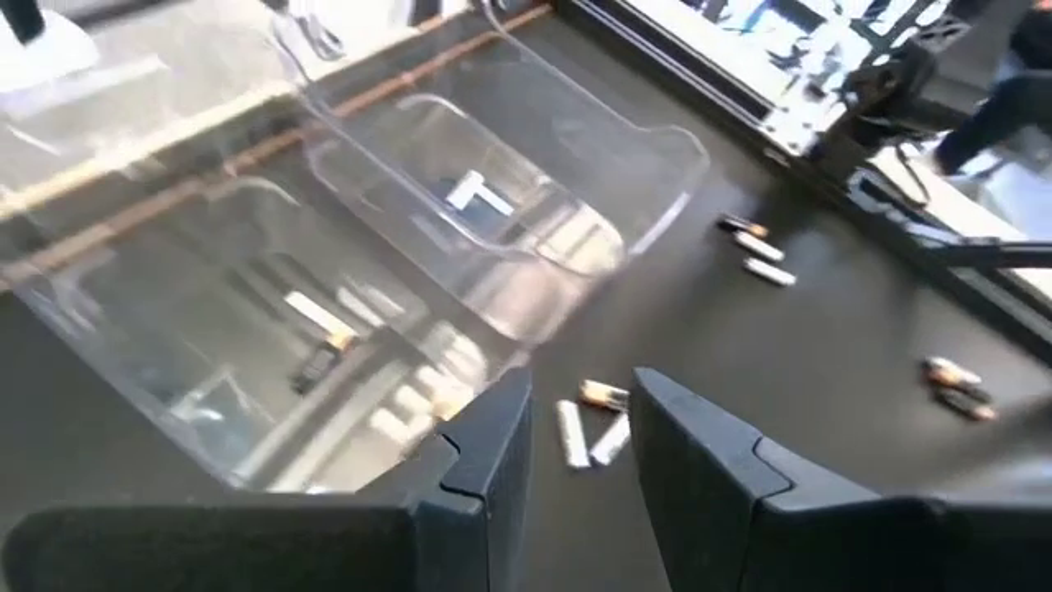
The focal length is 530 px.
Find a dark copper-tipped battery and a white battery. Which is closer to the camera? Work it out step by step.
Dark copper-tipped battery: pixel (735, 224), depth ≈ 49.6 cm
White battery: pixel (571, 430), depth ≈ 34.4 cm
Compare the depths: 34.4 < 49.6
Answer: white battery
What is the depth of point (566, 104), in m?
0.526
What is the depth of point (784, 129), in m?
0.586
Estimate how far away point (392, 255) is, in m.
0.378
